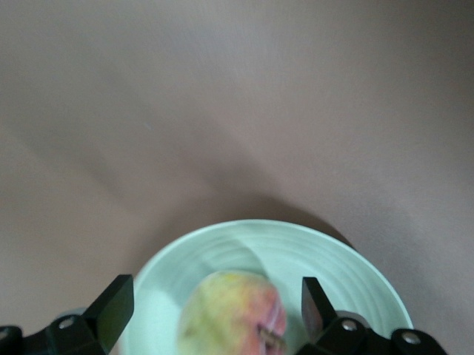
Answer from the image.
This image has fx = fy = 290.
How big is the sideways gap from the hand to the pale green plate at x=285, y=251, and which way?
Just about 48 millimetres right.
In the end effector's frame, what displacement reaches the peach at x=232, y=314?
Shift 7 millimetres right, 40 millimetres down and 32 millimetres forward.
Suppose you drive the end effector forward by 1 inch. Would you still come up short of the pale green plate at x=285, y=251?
Yes
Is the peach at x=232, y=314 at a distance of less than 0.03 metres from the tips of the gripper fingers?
No
